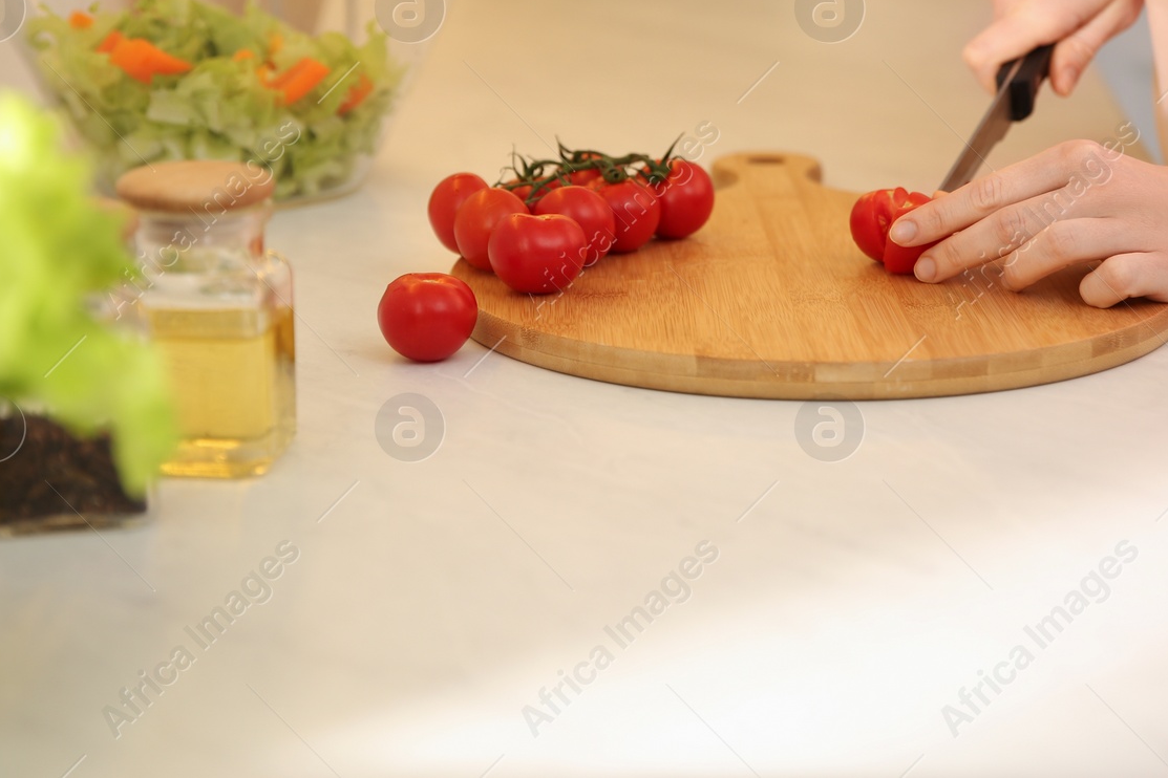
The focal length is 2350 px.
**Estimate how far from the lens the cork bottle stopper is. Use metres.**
It's 0.728 meters away.

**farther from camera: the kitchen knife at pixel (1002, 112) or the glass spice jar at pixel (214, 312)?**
The kitchen knife lies farther out.

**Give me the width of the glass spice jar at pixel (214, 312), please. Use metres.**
It's about 0.049 meters across.

